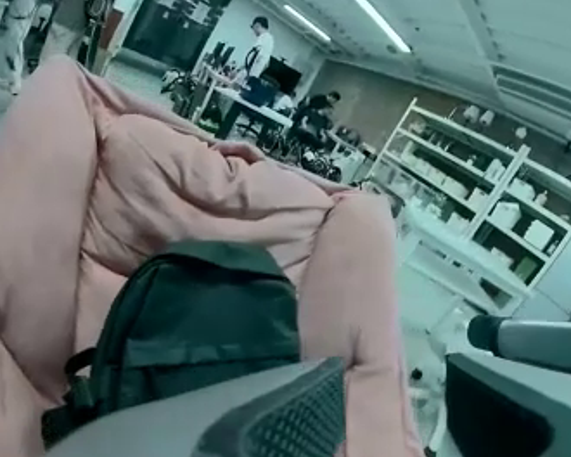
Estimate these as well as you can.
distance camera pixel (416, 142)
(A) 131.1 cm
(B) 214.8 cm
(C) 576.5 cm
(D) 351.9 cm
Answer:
(D)
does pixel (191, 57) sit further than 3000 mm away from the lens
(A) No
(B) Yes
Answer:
(B)
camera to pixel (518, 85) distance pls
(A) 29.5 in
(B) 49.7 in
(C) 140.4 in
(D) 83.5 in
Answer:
(D)
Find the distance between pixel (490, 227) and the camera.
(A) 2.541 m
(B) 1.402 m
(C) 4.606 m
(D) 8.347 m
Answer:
(A)
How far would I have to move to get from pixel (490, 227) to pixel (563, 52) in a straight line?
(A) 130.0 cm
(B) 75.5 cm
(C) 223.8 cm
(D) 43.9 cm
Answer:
(C)
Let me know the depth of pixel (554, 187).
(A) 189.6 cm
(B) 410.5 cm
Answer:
(A)
